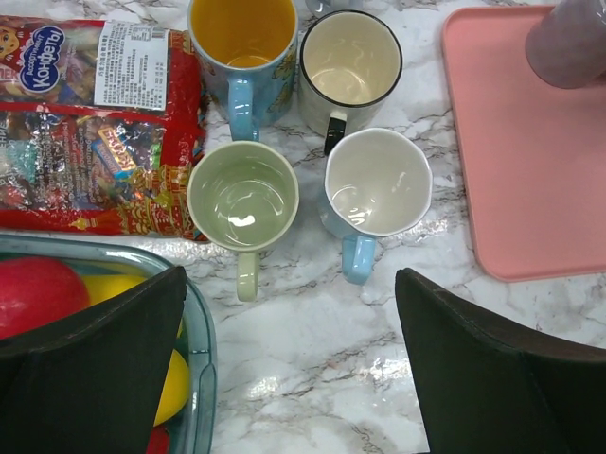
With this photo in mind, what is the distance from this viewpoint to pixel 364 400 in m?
0.361

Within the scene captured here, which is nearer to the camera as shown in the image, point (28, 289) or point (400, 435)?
point (28, 289)

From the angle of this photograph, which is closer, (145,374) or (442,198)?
(145,374)

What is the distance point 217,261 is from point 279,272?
6.3cm

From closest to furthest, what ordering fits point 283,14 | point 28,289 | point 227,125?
point 28,289
point 283,14
point 227,125

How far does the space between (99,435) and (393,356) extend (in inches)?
12.66

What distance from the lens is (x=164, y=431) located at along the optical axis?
298mm

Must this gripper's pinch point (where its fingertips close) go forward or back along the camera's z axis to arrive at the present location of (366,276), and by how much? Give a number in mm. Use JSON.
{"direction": "forward", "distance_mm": 129}

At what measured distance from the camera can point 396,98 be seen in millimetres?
405

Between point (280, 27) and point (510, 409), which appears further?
point (280, 27)

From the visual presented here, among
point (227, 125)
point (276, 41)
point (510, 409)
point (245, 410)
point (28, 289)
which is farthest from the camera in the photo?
point (227, 125)

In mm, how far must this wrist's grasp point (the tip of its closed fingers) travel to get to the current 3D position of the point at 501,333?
84

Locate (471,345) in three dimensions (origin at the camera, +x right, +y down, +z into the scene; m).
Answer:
(0.037, 0.026, 0.083)

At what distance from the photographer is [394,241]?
384mm

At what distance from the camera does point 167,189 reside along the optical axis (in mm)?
344

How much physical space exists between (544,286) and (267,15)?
0.381m

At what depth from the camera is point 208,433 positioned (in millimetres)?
281

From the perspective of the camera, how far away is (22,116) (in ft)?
1.058

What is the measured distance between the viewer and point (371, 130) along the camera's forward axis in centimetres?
27.8

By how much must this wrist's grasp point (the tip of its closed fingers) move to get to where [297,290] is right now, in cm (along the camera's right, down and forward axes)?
(-0.1, 4.0, 22.1)

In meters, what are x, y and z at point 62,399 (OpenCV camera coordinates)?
(-0.049, 0.034, 0.074)

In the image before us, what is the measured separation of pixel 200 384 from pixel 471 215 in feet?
1.005

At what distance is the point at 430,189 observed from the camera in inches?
10.88

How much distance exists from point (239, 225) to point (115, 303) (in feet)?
0.873

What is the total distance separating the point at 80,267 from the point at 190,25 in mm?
206

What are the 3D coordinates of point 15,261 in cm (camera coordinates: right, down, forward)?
(-20.6, 2.1, 26.1)

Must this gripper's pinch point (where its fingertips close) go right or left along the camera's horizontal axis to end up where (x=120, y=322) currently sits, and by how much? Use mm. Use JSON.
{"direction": "left", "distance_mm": 43}
